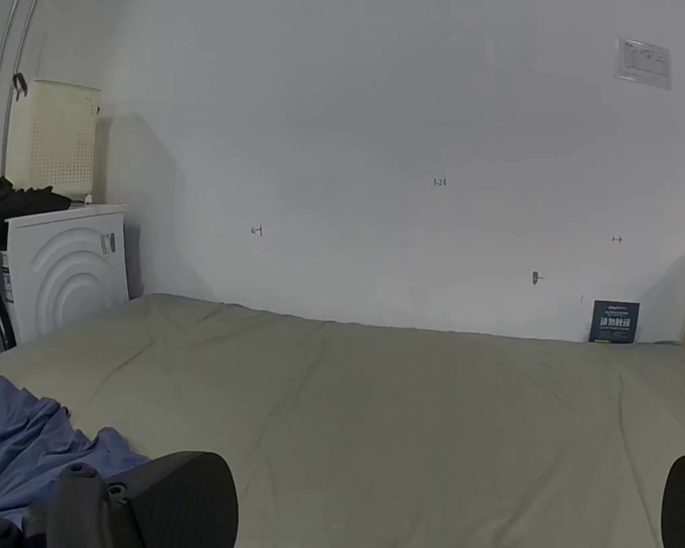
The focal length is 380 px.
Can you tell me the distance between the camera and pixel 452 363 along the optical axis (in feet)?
2.901

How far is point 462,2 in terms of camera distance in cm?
102.3

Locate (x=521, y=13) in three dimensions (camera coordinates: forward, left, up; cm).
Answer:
(96.9, -52.8, 87.7)

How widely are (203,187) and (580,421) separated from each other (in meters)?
1.426

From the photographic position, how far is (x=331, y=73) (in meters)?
1.201

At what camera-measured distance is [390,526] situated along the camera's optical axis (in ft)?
1.362

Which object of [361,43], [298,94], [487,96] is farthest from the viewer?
[298,94]

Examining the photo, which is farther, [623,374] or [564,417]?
[623,374]

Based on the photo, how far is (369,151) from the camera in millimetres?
1203

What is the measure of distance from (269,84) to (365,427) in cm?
117.9

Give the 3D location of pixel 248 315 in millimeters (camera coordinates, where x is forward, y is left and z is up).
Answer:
(1227, 310, -132)

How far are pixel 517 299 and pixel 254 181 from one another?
999 mm

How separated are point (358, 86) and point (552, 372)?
3.465ft

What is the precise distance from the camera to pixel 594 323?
1.060 metres

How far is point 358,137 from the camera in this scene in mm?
1207

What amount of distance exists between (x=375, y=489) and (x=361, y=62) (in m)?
1.214

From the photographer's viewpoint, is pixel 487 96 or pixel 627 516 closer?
pixel 627 516

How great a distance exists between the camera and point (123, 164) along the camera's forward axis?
1.544m

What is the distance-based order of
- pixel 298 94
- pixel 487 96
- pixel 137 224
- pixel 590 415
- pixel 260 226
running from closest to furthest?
pixel 590 415 < pixel 487 96 < pixel 298 94 < pixel 260 226 < pixel 137 224

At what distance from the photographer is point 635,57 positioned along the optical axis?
863mm

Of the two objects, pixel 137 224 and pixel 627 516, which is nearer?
pixel 627 516

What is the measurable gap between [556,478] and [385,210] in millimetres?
940

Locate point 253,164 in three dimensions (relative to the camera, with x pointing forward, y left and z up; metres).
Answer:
(1.338, 0.333, 0.385)
